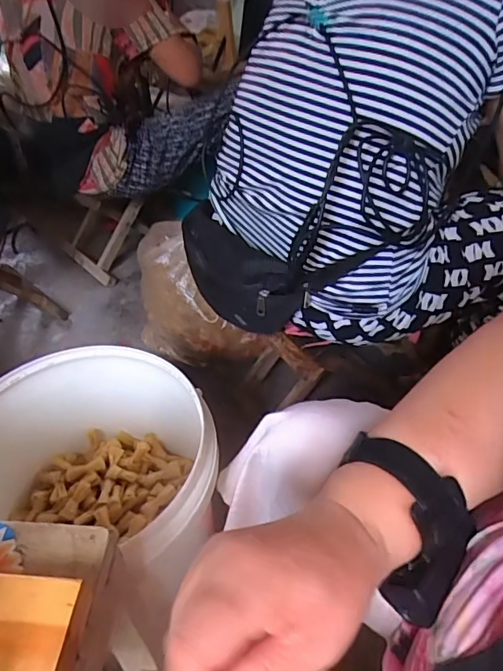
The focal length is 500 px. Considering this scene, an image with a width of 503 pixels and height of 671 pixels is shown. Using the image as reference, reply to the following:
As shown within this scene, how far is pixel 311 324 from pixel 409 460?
45.2cm

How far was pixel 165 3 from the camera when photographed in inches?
55.32

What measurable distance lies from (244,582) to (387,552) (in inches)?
3.27

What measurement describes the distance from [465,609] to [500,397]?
11.7 cm

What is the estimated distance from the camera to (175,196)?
4.487 ft

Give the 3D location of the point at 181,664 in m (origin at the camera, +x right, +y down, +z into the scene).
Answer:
(-0.028, 0.131, 0.198)

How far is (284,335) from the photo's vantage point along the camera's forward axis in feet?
2.41

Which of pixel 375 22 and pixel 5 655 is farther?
pixel 375 22

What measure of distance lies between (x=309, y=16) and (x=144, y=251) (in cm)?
56.5

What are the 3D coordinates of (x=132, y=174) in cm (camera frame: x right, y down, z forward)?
(-27.1, -36.7, 112.8)

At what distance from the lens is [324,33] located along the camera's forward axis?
1.761 ft

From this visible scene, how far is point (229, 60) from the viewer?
1285mm

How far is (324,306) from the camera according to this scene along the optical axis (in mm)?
667

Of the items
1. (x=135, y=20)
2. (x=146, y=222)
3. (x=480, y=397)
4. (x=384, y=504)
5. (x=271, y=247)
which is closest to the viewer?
(x=384, y=504)

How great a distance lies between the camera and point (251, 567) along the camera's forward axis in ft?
0.71

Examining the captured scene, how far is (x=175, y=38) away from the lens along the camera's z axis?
0.99 meters

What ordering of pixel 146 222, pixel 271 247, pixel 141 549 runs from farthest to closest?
1. pixel 146 222
2. pixel 271 247
3. pixel 141 549

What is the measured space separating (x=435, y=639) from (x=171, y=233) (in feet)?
2.72

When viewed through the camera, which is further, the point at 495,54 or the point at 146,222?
the point at 146,222

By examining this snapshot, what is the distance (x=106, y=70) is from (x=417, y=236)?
734 mm

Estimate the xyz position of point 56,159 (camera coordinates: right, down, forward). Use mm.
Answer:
(-425, -384, 1078)

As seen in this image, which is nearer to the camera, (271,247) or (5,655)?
(5,655)

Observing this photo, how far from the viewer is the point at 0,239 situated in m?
1.03
